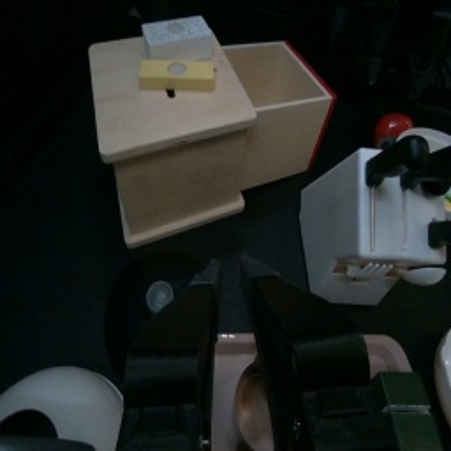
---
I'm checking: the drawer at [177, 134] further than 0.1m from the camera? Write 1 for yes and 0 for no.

1

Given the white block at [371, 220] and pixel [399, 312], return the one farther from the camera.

pixel [399, 312]

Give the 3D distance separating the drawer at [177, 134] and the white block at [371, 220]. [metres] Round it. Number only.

0.17

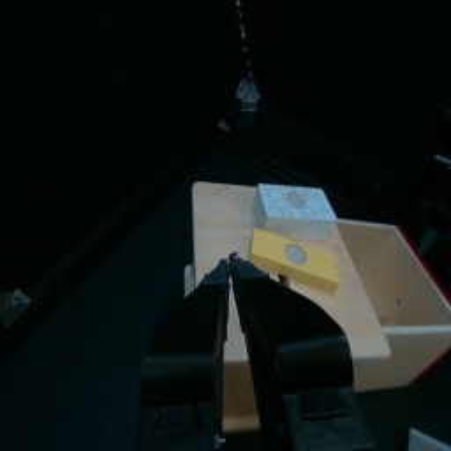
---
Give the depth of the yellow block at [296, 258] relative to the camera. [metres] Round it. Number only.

0.23

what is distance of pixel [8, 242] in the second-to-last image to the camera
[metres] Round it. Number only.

0.30

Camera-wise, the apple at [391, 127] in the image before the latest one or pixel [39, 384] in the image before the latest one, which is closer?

pixel [39, 384] in the image before the latest one

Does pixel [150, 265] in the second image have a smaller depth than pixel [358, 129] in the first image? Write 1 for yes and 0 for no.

1

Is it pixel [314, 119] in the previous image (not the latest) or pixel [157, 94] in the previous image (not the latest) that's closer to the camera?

pixel [157, 94] in the previous image (not the latest)

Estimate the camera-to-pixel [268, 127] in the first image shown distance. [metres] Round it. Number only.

0.30

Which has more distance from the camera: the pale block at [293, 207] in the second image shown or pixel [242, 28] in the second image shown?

pixel [242, 28] in the second image shown

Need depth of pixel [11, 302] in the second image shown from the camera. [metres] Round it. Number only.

0.26

